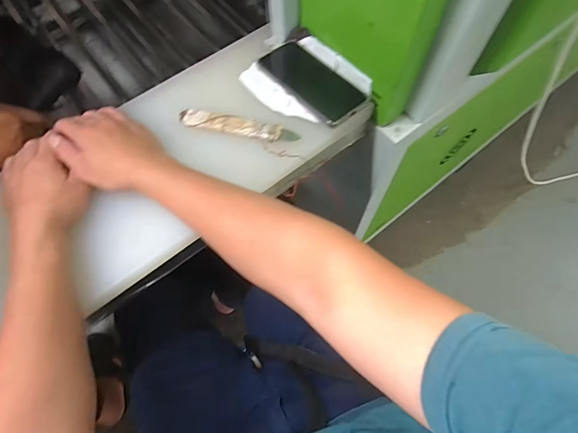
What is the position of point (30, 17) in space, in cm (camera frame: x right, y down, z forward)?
(-80.2, -61.8, 105.3)

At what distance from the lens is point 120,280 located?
0.397 metres

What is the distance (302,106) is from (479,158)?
1103mm

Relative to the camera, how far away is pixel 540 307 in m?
1.229

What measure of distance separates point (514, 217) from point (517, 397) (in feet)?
4.462

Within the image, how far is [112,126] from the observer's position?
416 mm

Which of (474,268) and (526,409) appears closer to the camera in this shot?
(526,409)

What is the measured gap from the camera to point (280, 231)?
288mm

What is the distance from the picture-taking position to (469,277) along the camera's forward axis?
1.272 metres

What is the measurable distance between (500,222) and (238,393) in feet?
4.098

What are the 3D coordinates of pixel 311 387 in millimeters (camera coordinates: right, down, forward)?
(28, 216, 427)

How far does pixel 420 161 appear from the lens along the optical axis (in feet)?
3.359

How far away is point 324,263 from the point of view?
271 millimetres

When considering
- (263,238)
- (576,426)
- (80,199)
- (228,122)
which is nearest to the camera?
(576,426)

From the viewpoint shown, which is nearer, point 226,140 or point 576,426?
point 576,426

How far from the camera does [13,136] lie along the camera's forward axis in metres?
0.471

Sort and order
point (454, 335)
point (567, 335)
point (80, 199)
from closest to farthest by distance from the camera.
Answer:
1. point (454, 335)
2. point (80, 199)
3. point (567, 335)

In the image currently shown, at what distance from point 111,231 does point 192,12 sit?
0.850 m

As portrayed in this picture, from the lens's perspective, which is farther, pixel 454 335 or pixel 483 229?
pixel 483 229

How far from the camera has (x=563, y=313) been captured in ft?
3.920

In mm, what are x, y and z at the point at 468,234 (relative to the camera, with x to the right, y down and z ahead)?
(693, 70, 1310)

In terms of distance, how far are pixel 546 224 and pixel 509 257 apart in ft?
0.612

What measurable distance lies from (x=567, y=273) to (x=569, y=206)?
0.826 feet
